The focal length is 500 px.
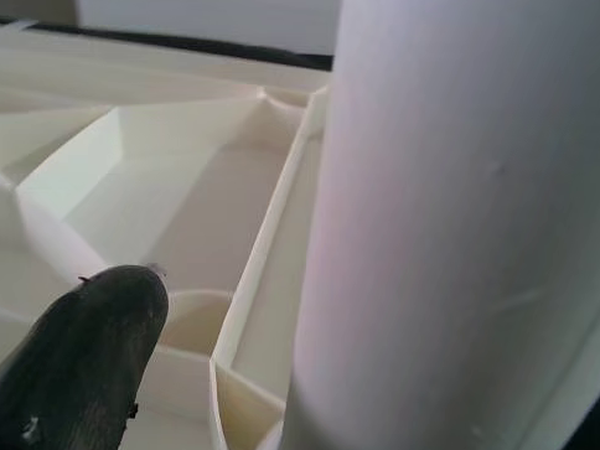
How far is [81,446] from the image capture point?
0.061 meters

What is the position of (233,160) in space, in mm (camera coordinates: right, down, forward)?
(-38, -37, 288)

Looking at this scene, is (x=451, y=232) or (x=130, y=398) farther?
(x=130, y=398)

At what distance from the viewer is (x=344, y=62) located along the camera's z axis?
5.0cm

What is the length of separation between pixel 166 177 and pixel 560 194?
0.797ft

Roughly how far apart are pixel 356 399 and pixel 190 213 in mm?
190

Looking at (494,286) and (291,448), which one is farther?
(291,448)

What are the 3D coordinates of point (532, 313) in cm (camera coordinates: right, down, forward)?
(2.2, 0.8, 4.9)

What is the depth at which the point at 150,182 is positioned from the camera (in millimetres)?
258

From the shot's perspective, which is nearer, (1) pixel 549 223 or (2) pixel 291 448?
(1) pixel 549 223

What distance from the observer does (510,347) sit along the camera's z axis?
5.1 centimetres

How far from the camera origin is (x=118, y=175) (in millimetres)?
259

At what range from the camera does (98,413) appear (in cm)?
6.5

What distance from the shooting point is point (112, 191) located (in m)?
0.245

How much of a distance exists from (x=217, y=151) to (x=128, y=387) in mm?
234

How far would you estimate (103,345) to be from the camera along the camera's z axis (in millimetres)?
69

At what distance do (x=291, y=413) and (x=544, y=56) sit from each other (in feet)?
0.172

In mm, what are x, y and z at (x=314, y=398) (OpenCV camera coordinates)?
(2, 21, 61)

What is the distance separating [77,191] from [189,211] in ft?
0.188

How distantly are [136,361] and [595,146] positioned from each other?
0.067m

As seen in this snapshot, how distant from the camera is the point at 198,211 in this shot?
238mm
